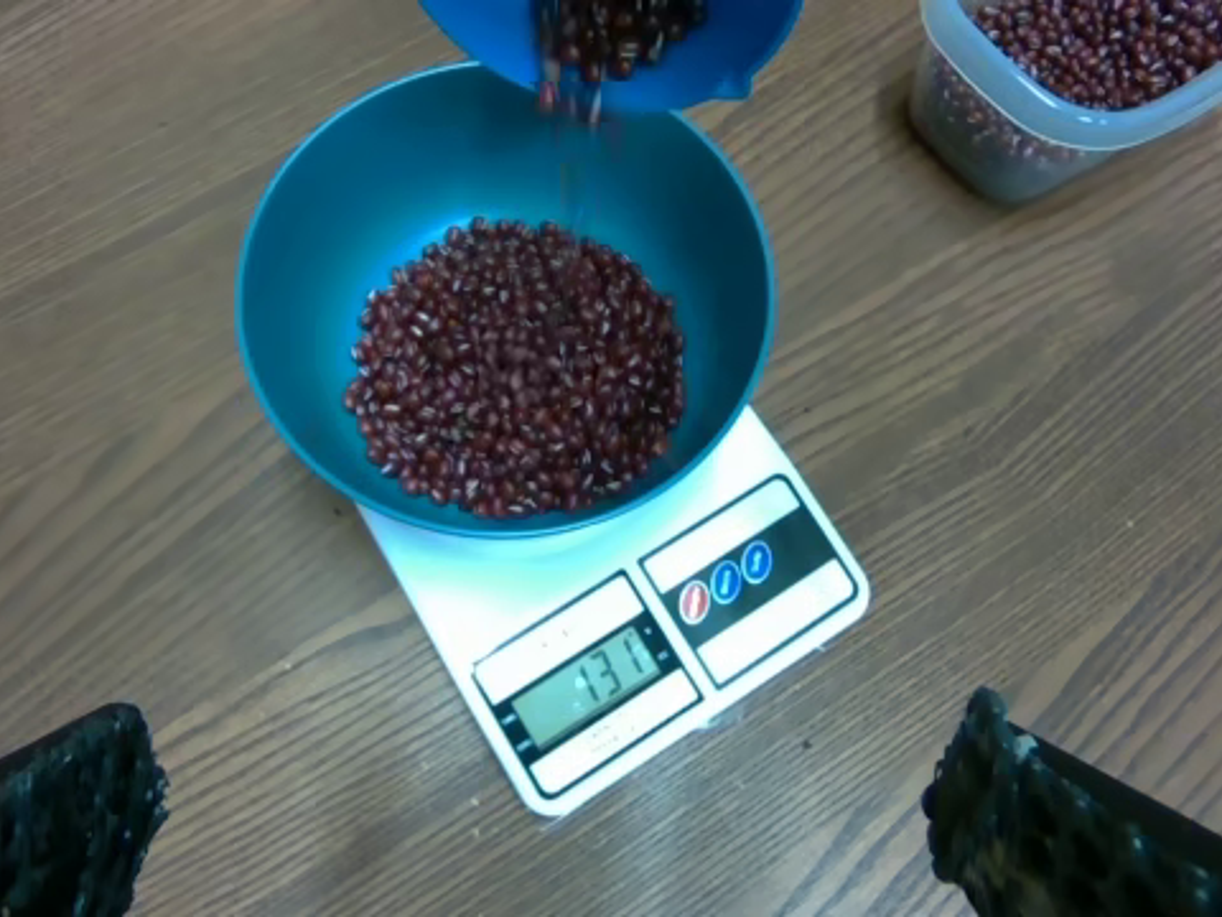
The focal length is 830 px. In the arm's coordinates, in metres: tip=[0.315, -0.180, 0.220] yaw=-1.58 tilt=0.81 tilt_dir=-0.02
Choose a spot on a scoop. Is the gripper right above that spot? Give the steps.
Scoop: pixel (612, 39)
Going straight down, the gripper lands at: (551, 761)
Error right in the image ≈ 0.012 m
Error up in the image ≈ 0.170 m
Image right, in the arm's axes = (cos(yaw), sin(yaw)) = (cos(-1.58), sin(-1.58)) = (-0.009, -1.000)
Image up, in the arm's axes = (-sin(yaw), cos(yaw)) = (1.000, -0.009)
Move = error right × image right + error up × image up = 0.012 × (-0.009, -1.000) + 0.170 × (1.000, -0.009) = (0.170, -0.014) m
New position = tip + move = (0.315, -0.180) + (0.170, -0.014) = (0.485, -0.194) m
Distance to move = √(0.170² + (-0.014)²) = 0.171 m
Lined up (within 0.02 m)? 0.171 ≥ 0.02, so no
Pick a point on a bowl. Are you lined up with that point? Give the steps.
Bowl: pixel (319, 255)
Going straight down, the gripper lands at: (551, 761)
Error right in the image ≈ -0.086 m
Error up in the image ≈ 0.169 m
Image right, in the arm's axes = (cos(yaw), sin(yaw)) = (cos(-1.58), sin(-1.58)) = (-0.009, -1.000)
Image up, in the arm's axes = (-sin(yaw), cos(yaw)) = (1.000, -0.009)
Move = error right × image right + error up × image up = -0.086 × (-0.009, -1.000) + 0.169 × (1.000, -0.009) = (0.170, 0.084) m
New position = tip + move = (0.315, -0.180) + (0.170, 0.084) = (0.485, -0.096) m
Distance to move = √(0.170² + 0.084²) = 0.190 m
Lined up (within 0.02 m)? 0.190 ≥ 0.02, so no
